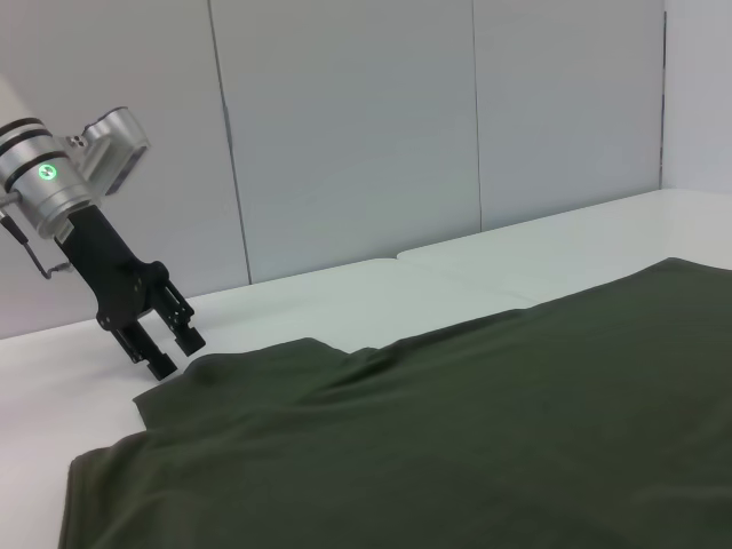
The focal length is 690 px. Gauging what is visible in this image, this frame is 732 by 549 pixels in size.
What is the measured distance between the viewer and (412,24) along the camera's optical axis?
0.969 meters

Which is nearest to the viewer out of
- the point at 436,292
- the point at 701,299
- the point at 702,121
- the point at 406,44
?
the point at 701,299

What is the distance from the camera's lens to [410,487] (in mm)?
417

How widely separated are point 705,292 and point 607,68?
567mm

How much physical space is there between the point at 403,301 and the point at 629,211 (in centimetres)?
53.1

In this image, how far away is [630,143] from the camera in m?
1.217

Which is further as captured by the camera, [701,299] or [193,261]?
[193,261]

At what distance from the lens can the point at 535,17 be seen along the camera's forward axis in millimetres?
1066

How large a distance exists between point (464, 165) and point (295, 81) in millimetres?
300

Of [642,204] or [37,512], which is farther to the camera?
[642,204]

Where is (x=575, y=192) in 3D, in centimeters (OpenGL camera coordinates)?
(34.6, 14.3, -118.5)

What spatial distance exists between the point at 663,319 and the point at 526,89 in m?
0.548

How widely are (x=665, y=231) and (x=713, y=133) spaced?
0.293 m

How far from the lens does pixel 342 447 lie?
0.469 meters

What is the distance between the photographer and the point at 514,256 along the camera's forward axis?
0.928m

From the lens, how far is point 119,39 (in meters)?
0.794

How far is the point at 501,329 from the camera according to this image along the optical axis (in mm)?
668

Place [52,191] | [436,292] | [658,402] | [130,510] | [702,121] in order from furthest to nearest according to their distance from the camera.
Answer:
[702,121], [436,292], [52,191], [658,402], [130,510]

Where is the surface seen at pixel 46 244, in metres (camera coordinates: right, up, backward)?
(-0.373, 0.037, -0.800)

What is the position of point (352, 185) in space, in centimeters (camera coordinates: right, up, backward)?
(-2.8, 12.8, -97.8)

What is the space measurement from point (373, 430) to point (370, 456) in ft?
0.118

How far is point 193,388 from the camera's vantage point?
1.961 feet

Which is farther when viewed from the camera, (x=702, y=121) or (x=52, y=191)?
(x=702, y=121)
